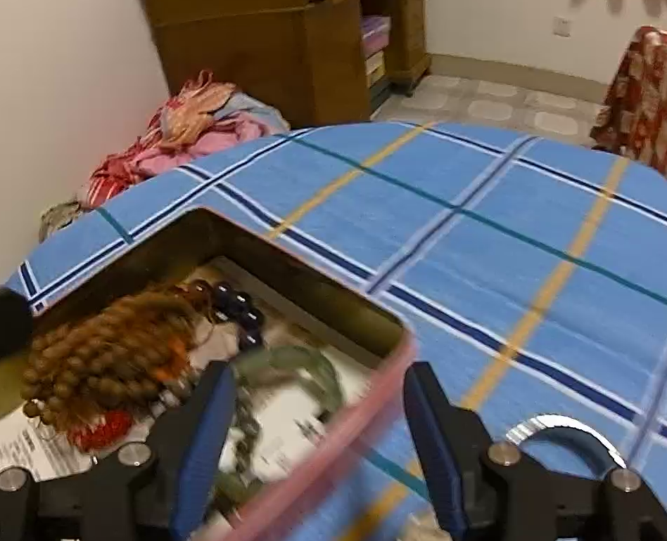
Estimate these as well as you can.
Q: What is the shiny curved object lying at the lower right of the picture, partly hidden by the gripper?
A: A silver-coloured ring or bangle
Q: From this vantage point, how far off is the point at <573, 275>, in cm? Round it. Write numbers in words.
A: twenty-one centimetres
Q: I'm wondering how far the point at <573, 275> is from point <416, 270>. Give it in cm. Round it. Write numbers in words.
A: nine centimetres
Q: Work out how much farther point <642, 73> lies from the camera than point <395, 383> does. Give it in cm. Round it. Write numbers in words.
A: sixty-four centimetres
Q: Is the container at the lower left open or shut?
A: It is open, with its contents in view.
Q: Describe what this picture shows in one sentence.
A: A gripper is held over a blue plaid cloth beside an open tin of beads and bracelets, with a silvery ring to the right and a pile of fabric and brown wooden furniture in the background.
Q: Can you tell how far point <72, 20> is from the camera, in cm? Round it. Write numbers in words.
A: eighty-eight centimetres
